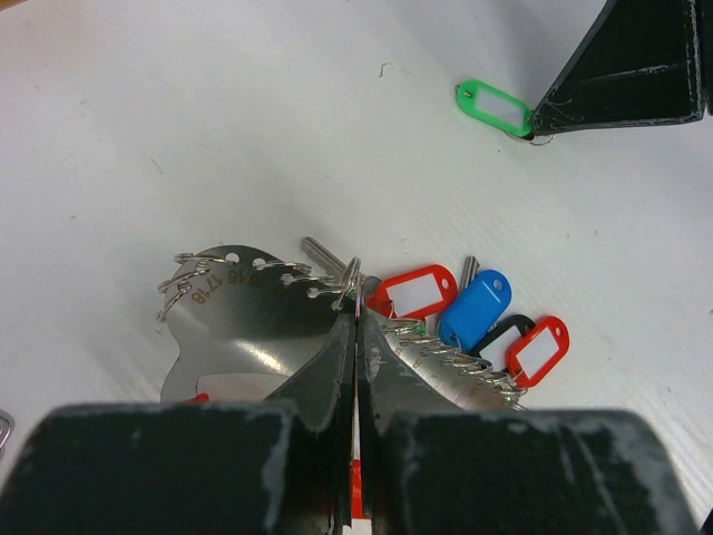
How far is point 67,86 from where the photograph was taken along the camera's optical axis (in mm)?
180

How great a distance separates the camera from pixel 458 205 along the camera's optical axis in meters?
0.23

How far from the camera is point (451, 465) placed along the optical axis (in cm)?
3.0

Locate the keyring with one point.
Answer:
[240, 307]

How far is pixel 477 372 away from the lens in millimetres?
180

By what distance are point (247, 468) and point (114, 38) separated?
8.65 inches

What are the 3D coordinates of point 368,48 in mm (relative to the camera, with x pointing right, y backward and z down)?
(2, -225, -114)

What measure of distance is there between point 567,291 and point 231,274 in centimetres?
18.1

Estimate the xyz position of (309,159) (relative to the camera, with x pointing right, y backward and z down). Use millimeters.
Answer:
(-26, -206, -51)

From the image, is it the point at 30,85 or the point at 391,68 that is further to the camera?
the point at 391,68

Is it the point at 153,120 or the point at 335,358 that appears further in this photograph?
the point at 153,120

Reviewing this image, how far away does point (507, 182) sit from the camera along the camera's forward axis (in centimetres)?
23.8

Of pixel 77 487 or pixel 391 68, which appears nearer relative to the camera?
pixel 77 487

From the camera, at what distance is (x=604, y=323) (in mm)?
242

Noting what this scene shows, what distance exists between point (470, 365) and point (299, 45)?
172 millimetres

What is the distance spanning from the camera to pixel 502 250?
23.0 cm

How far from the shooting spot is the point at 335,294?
15.2 cm

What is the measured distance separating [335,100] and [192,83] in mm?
67
